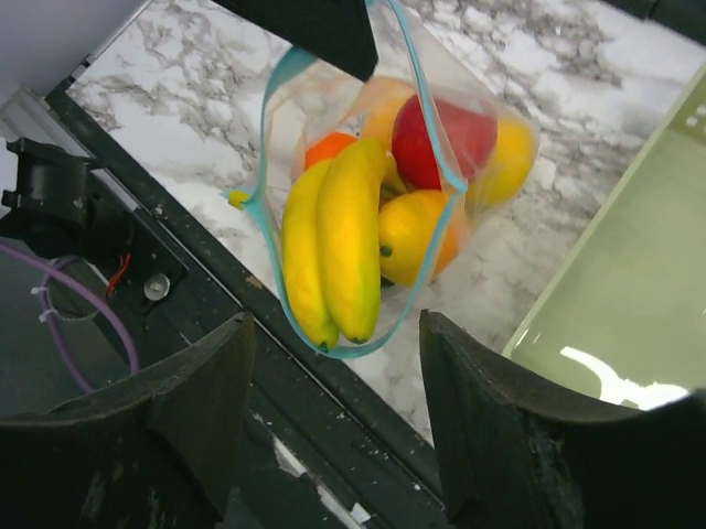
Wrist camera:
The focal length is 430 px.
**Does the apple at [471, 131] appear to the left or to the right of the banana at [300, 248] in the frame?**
Right.

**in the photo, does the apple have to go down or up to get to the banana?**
Down.

